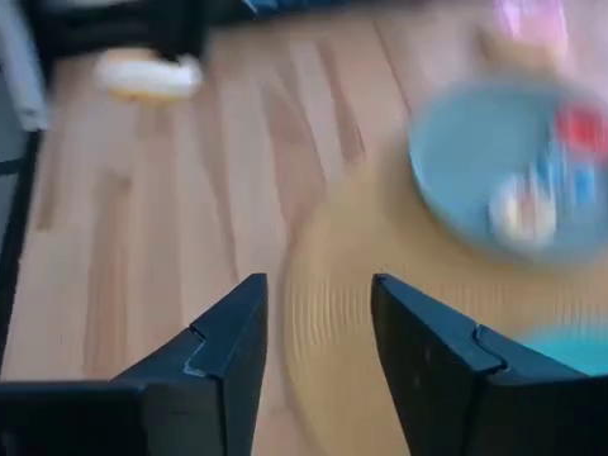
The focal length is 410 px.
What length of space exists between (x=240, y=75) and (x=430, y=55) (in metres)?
0.20

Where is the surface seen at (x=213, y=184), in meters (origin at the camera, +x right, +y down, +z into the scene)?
(-0.083, -0.040, 0.374)

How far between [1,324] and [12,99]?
269mm

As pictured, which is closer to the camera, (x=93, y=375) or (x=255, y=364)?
(x=255, y=364)

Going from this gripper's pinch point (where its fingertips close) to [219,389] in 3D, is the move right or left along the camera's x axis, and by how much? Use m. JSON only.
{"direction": "left", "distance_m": 0.018}

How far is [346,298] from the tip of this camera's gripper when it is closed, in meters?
0.21

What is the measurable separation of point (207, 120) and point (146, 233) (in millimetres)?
134

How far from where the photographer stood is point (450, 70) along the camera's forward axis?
1.411 feet

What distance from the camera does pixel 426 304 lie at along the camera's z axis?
8.7 centimetres

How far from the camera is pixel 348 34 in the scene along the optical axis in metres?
0.47

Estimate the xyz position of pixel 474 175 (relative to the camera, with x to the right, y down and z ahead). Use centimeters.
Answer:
(14.6, -4.5, 35.9)

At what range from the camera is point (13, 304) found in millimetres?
326

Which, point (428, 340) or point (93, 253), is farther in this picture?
point (93, 253)

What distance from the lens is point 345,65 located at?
17.40 inches

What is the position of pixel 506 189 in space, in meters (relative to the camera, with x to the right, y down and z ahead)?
(0.164, -0.032, 0.341)

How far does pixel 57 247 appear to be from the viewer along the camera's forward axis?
1.147 feet

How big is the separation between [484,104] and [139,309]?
359 mm

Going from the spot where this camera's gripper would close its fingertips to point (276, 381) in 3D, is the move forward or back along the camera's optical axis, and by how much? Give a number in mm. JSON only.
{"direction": "forward", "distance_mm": 179}

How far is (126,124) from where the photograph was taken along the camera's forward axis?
1.364 feet

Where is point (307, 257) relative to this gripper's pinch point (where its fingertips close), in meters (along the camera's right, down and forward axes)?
(-0.004, 0.006, 0.224)

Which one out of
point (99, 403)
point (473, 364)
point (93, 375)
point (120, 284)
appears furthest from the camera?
point (120, 284)

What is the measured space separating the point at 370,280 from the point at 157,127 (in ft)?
0.86

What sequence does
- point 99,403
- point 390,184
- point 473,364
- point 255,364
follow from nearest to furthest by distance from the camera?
point 99,403
point 473,364
point 255,364
point 390,184

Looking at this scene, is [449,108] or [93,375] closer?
[93,375]

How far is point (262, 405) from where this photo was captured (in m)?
0.28

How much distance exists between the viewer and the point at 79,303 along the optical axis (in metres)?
0.32

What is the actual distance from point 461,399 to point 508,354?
0.01 m
